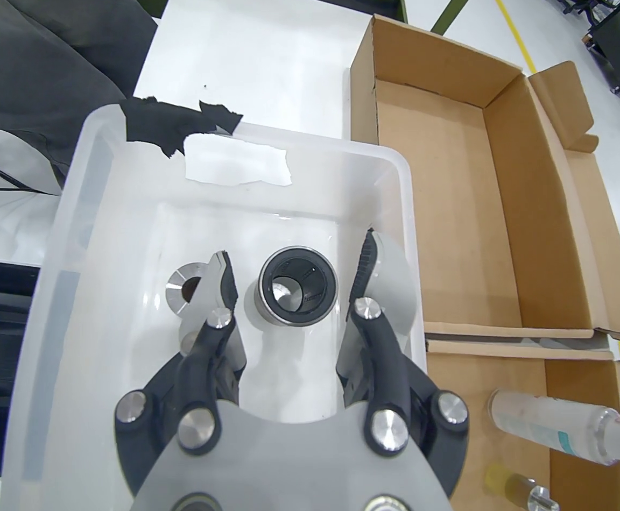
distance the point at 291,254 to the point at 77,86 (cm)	41.2
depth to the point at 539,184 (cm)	27.6
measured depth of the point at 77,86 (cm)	32.0
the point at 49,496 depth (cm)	11.1
